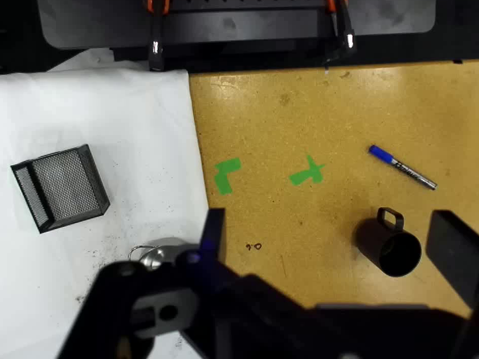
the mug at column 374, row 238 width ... 8.4 cm.
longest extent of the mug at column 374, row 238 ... 11.8 cm.
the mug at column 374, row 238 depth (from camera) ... 67.1 cm.
